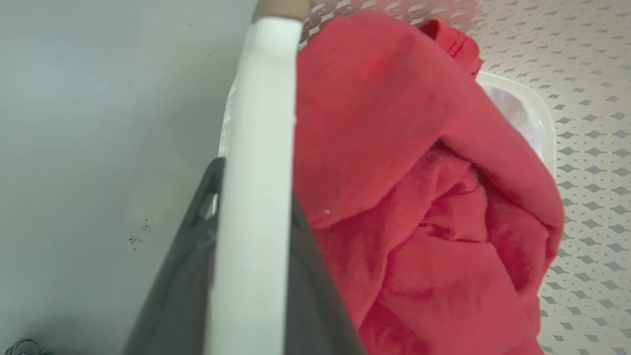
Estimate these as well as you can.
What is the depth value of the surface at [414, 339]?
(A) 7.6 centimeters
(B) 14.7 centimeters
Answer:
B
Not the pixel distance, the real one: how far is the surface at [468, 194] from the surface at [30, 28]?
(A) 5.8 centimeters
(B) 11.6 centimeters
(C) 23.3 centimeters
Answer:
C
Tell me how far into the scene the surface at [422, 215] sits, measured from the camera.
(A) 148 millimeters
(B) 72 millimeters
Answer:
A
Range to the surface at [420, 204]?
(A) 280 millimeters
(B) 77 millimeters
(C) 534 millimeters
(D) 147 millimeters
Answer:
D
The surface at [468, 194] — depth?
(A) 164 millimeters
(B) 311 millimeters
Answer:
A
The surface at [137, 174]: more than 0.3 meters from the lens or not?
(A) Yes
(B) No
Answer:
B
